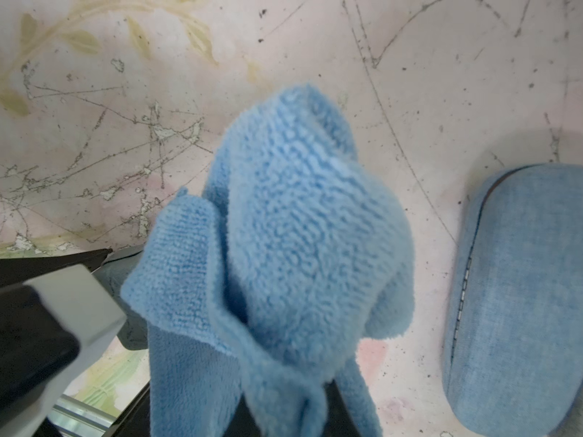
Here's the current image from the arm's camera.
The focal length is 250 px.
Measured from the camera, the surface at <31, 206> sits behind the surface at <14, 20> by thirty-seven millimetres.
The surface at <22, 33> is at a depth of one hundred sixty-eight millimetres.
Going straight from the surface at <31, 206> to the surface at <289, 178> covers two hundred sixty-six millimetres.
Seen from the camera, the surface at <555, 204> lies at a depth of one hundred twenty-two millimetres.
